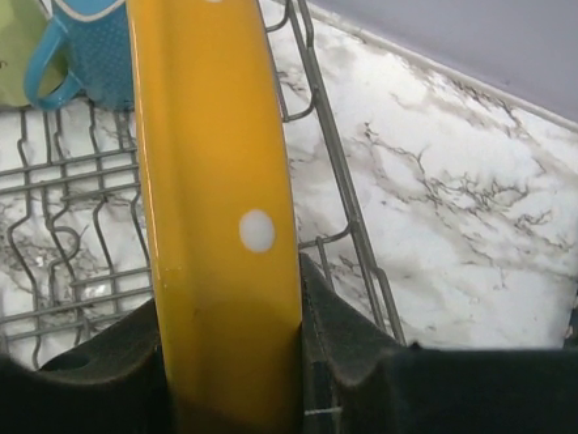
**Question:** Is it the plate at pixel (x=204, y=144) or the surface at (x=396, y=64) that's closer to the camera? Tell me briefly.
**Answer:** Going with the plate at pixel (x=204, y=144).

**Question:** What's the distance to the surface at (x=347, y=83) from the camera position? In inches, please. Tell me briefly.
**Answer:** Close to 17.9 in.

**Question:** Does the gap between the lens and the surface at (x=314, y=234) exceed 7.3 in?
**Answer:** Yes.

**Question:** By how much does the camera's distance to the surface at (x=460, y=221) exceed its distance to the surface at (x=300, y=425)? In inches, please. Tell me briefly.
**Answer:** Roughly 13.0 in farther from the camera.

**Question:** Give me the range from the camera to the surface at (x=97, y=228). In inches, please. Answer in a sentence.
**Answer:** The surface at (x=97, y=228) sits about 15.7 in away.

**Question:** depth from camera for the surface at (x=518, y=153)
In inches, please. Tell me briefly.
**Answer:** Close to 17.5 in.

